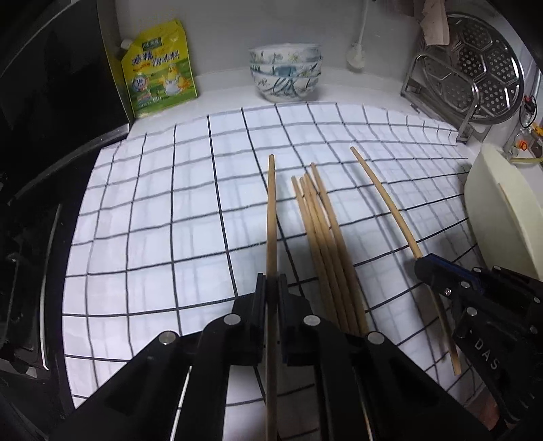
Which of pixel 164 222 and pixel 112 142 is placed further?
pixel 112 142

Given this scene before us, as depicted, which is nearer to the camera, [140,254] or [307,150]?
[140,254]

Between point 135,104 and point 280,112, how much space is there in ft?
0.896

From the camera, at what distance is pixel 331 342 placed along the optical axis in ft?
0.206

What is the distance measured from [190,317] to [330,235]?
130 mm

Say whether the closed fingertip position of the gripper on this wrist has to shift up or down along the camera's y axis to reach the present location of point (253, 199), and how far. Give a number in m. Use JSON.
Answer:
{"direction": "up", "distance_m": 0.061}

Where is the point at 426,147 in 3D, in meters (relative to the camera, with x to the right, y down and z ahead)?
(0.275, -0.142, 0.272)

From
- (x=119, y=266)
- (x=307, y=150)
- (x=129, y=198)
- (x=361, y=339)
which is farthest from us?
(x=307, y=150)

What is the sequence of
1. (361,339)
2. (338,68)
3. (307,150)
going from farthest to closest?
(338,68) > (307,150) > (361,339)

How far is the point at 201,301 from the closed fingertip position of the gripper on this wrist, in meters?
0.056

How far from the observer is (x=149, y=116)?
293 mm

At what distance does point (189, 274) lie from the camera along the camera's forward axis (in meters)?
0.152

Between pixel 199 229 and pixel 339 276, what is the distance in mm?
123

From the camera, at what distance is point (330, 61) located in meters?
0.336

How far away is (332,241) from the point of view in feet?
0.555

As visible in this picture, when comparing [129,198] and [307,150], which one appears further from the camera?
[307,150]

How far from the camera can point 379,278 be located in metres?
0.155

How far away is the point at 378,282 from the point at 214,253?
13.8 centimetres

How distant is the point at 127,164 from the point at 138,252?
0.133m

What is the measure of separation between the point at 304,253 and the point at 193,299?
0.094 meters

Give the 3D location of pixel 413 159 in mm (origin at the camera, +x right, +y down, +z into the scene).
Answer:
(215, -102, 246)

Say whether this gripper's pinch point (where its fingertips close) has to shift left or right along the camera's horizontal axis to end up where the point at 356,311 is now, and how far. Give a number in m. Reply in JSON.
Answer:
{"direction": "right", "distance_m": 0.065}

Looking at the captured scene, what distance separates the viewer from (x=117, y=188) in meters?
0.193

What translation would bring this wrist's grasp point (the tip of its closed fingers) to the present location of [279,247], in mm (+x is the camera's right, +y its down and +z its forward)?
(7, -19, 37)

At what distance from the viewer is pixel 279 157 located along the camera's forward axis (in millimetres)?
223

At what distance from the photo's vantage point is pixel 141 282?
0.144 metres

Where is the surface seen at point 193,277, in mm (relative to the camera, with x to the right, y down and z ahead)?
(-60, 39, 151)
